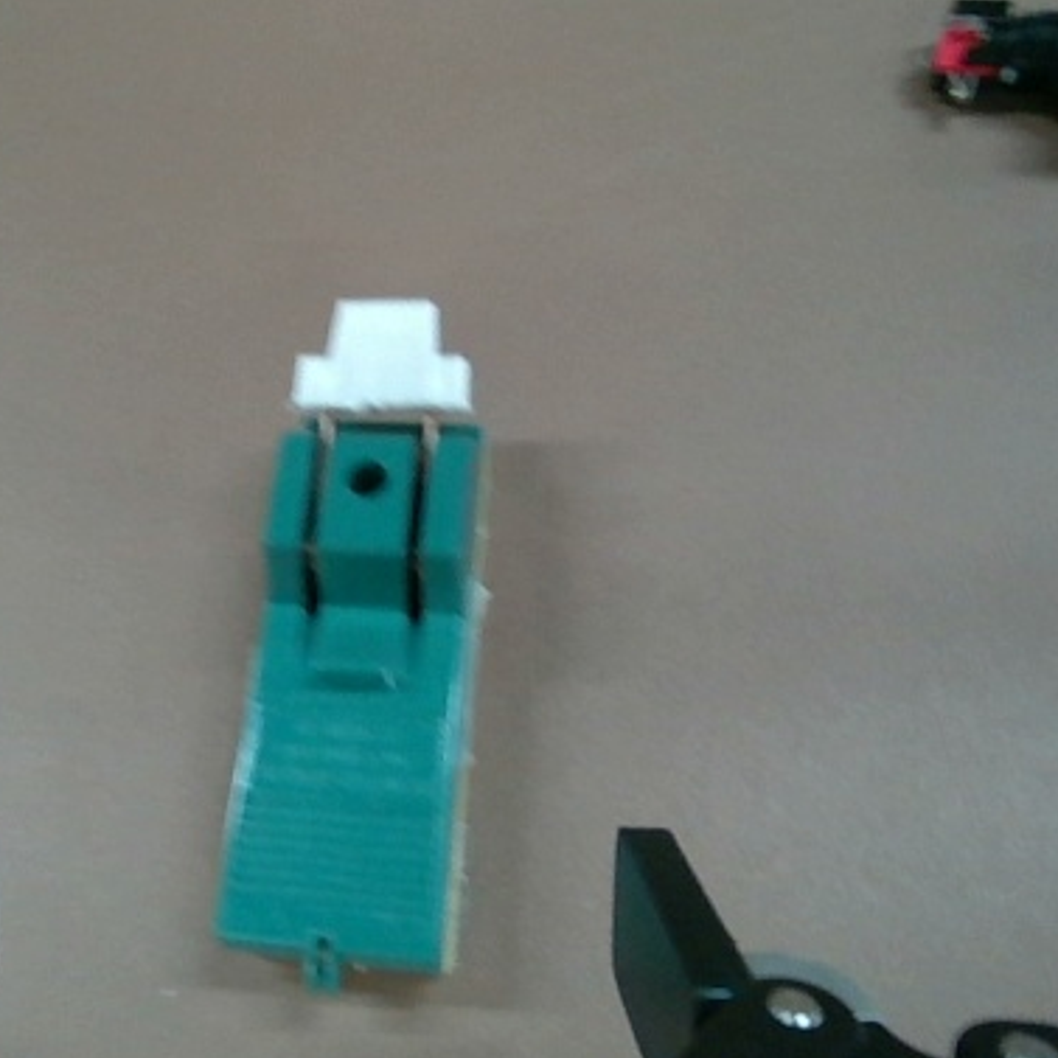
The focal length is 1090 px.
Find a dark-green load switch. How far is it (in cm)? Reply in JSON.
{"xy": [352, 756], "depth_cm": 21.4}
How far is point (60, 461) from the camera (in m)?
0.29
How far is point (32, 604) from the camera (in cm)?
27.3
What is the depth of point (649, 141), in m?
0.33
